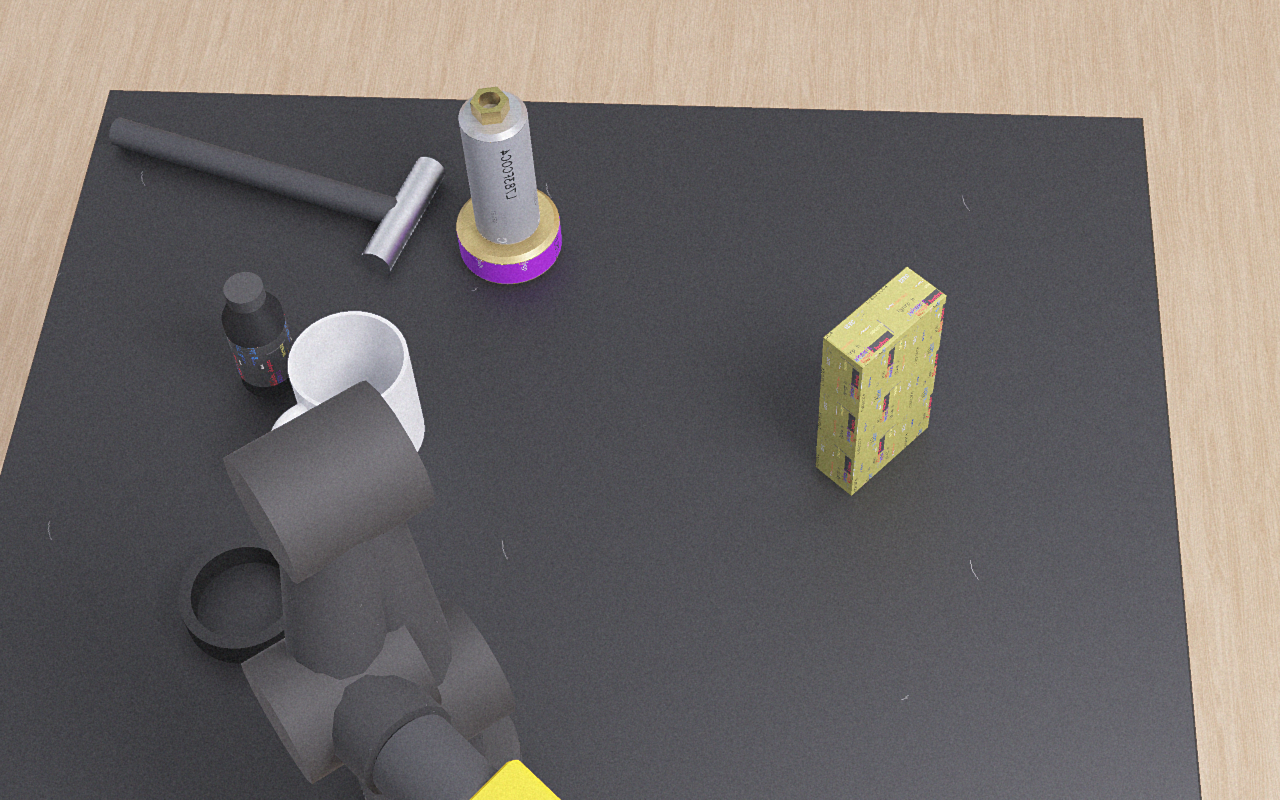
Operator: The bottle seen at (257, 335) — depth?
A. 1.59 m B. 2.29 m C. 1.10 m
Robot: A
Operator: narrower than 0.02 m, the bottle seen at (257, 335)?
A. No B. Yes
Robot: A
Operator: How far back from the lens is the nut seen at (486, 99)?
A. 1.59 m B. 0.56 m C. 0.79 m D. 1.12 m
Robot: A
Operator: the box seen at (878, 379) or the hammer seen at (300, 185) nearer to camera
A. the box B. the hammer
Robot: A
